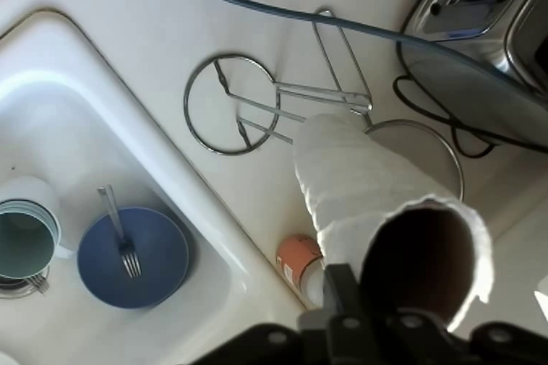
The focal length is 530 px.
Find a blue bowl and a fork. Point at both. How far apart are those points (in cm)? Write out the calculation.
Blue bowl: at (128, 293), depth ≈ 84.9 cm
Fork: at (125, 246), depth ≈ 84.4 cm
Difference across the image ≈ 7.5 cm
Depth difference = 84.9 − 84.4 = 0.5 cm
Total distance = √(difference across the image² + depth difference²) = √(7.5² + 0.5²) = 7.5 cm
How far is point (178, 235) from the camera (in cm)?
83.7
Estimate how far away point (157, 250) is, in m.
0.85
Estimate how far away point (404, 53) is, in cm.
69.5
